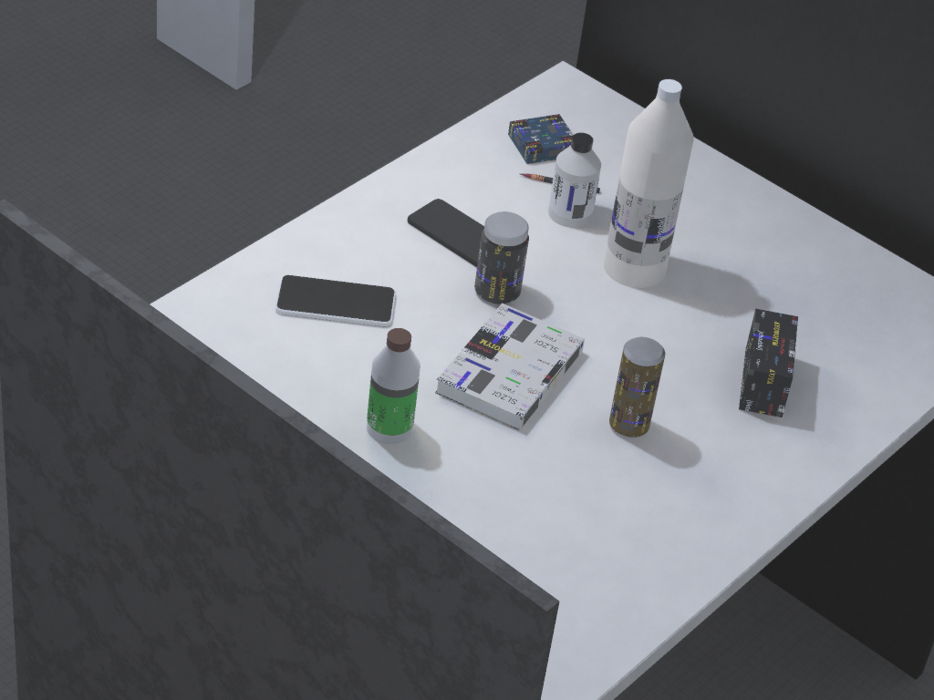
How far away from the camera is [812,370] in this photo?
2989 mm

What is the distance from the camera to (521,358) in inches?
114.64

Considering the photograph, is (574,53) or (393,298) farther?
(574,53)

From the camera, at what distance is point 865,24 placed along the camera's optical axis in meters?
3.110

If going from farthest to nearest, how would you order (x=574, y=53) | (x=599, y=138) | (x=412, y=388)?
1. (x=574, y=53)
2. (x=599, y=138)
3. (x=412, y=388)

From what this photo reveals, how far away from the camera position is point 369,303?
2.988 meters

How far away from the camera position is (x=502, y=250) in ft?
9.696

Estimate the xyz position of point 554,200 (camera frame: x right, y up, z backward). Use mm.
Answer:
(123, 212, -3152)

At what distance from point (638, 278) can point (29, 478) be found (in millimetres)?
867

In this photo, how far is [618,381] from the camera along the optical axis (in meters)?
2.812

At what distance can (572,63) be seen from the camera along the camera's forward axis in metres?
4.882

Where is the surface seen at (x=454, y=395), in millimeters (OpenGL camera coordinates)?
(-16, -58, -2869)

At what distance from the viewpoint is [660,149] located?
9.591 feet

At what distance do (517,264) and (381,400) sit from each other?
1.087ft

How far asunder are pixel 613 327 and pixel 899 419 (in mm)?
400

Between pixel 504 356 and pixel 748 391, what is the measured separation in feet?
1.050

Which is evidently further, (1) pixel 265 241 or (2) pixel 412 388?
(1) pixel 265 241
